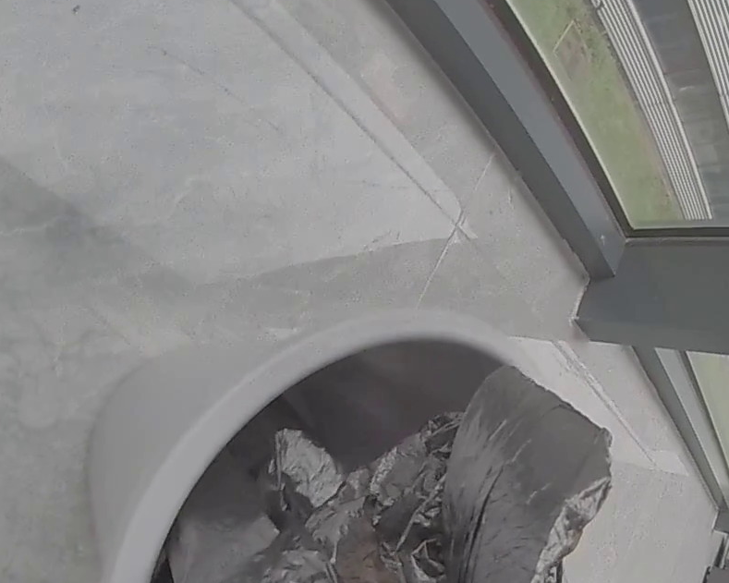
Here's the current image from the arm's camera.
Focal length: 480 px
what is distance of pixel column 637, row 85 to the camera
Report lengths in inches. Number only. 19.1
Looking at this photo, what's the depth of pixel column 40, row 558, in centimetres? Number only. 27.3
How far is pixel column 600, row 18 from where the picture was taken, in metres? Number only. 0.446
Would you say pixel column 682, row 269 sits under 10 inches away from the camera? no
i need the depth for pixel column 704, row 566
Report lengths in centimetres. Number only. 137.6
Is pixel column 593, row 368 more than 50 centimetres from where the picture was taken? yes
